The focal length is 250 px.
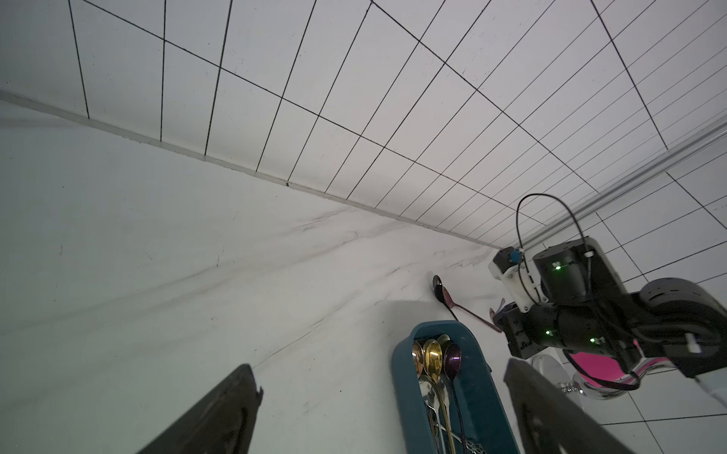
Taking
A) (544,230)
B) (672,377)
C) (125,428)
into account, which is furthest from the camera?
(544,230)

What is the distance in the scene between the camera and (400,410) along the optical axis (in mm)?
363

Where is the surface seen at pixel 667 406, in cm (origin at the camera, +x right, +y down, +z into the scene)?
(64.2, 37.0, 56.0)

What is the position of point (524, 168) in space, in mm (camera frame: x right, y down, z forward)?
(344, -128, 593)

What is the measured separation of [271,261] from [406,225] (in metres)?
0.338

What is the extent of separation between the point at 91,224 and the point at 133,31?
0.670 ft

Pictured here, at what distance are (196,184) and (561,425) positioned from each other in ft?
1.461

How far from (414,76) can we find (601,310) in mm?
360

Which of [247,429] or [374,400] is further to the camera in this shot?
[374,400]

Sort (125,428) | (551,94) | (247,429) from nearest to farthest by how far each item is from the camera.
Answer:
(247,429), (125,428), (551,94)

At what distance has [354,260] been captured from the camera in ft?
1.532

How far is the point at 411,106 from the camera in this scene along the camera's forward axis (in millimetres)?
416

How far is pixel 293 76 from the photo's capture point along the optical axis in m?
0.348

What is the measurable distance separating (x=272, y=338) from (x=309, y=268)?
0.363ft

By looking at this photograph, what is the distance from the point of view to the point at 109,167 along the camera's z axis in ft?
1.036

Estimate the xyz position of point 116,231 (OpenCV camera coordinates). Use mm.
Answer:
(-292, 4, 287)

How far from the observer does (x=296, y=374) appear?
1.038ft

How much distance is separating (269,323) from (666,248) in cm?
88.0

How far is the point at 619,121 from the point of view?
0.532m

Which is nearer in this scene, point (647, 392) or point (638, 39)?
point (638, 39)

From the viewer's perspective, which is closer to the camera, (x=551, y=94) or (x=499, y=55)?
(x=499, y=55)

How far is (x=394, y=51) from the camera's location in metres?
0.351

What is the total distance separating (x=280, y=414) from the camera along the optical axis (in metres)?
0.287
